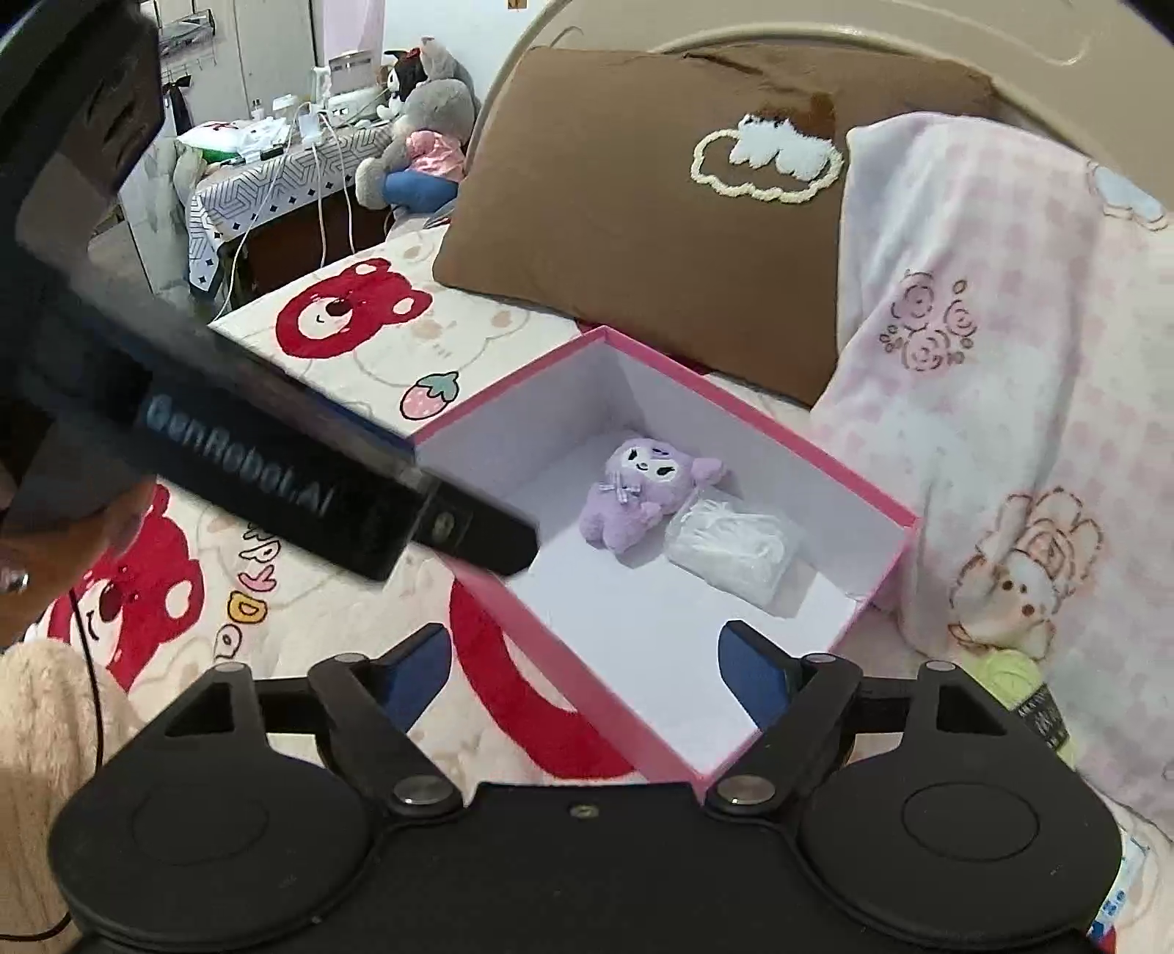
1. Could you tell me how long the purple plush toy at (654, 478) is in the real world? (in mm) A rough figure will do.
99 millimeters
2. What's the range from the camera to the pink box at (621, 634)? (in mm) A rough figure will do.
375 millimeters
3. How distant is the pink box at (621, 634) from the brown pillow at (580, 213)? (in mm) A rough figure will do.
442 millimeters
